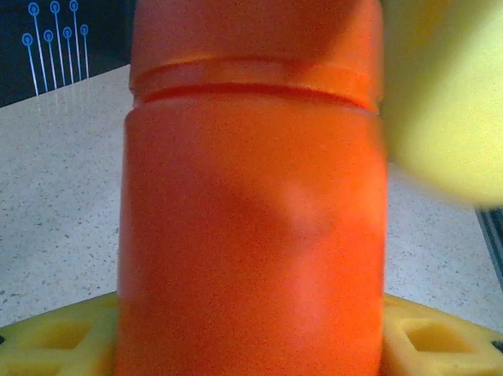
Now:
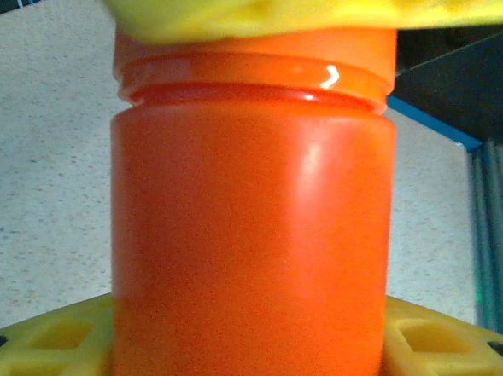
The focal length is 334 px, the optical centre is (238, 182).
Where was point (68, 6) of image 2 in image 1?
[80, 92]
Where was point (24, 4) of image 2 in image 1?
[40, 93]
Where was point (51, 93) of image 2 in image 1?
[60, 163]
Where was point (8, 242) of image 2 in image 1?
[8, 306]
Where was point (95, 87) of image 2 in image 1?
[102, 156]
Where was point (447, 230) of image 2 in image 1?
[471, 272]
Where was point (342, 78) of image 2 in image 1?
moved
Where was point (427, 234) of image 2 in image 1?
[450, 277]
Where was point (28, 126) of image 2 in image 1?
[37, 192]
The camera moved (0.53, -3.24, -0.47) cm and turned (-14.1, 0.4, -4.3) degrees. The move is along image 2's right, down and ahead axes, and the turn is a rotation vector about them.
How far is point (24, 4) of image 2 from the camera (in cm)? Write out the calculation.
Match in image 1: (40, 93)
Lens distortion: small
With the camera's turn undone = (40, 93) rotated by (14.1, -0.4, 4.3) degrees = (26, -21)
Shift in y = -21 − 4 = -25 px
Pixels from centre = -21 − 182 = -203 px
Depth = (focal length × move down − pixels from centre × move ahead) ÷ shift = (334 × (-3.24) − (-203) × (-0.47)) ÷ (-25) = (-1082.16 − 95.41) ÷ (-25) = -1177.57 ÷ (-25) = 47.1 cm
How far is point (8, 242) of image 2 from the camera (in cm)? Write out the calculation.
Match in image 1: (8, 306)
Lens distortion: small
With the camera's turn undone = (8, 306) rotated by (14.1, -0.4, 4.3) degrees = (11, 203)
Shift in y = 203 − 242 = -39 px
Pixels from centre = 203 − 182 = 21 px
Depth = (focal length × move down − pixels from centre × move ahead) ÷ shift = (334 × (-3.24) − 21 × (-0.47)) ÷ (-39) = (-1082.16 − (-9.87)) ÷ (-39) = -1072.29 ÷ (-39) = 27.5 cm
